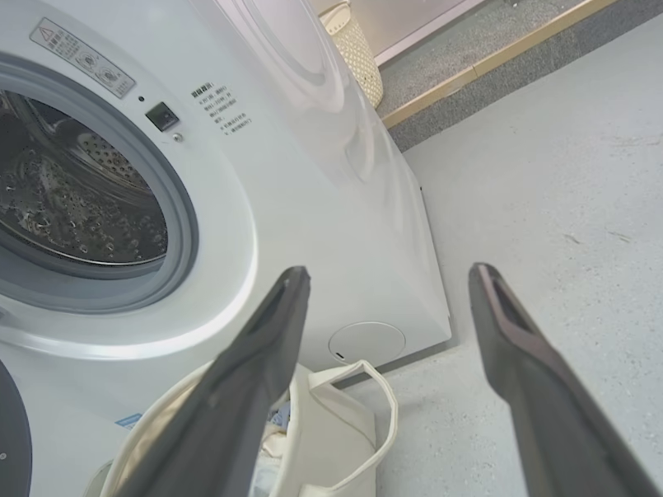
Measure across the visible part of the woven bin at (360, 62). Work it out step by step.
Actual span ≈ 24.4 cm
Endpoints: (332, 6), (380, 102)
Span in the image = √((380 − 332)² + (102 − 6)²) = 107 px
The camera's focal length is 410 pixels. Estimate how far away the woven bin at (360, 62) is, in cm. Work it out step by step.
Distance from the camera = focal length × actual span / span in the image = 410 × 24.4 / 107 = 93.5 cm
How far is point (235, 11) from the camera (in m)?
0.370
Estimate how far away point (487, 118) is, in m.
0.974
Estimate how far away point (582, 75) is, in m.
0.900
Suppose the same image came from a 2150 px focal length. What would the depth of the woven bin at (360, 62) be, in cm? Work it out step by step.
Distance from the camera = focal length × actual span / span in the image = 2150 × 24.4 / 107 = 490.3 cm
